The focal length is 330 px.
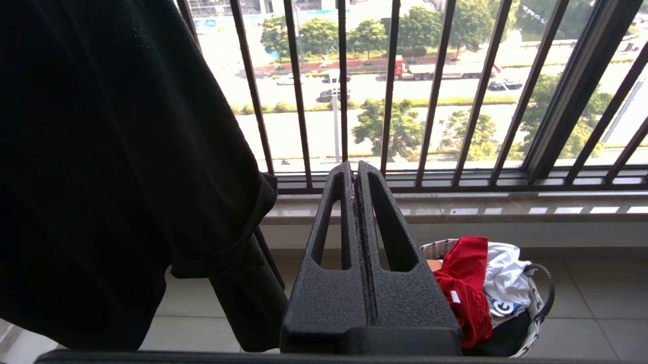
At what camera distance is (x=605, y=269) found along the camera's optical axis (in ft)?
3.940

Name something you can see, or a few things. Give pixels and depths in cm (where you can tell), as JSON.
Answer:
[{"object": "basket", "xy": [538, 298]}, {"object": "red garment", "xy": [462, 283], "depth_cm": 77.0}]

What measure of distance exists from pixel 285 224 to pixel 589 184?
3.395 ft

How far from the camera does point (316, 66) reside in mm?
903

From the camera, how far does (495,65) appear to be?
34.62 inches

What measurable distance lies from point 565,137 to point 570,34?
0.323 m

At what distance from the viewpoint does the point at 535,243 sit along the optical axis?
1.194m

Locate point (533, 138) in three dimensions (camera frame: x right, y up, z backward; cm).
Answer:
(68.7, 15.1, -107.7)

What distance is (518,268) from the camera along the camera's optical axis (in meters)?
0.844

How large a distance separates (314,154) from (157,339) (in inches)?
33.67

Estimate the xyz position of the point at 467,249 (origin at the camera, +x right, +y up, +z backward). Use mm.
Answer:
(383, -176, -880)

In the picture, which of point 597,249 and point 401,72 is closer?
point 401,72

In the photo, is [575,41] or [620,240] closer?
[575,41]

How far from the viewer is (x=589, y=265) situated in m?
1.214

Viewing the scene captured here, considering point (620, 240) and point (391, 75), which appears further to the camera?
point (620, 240)

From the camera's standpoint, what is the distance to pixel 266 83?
3.100 ft

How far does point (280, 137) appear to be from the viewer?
1084 millimetres

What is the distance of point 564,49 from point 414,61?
0.392m
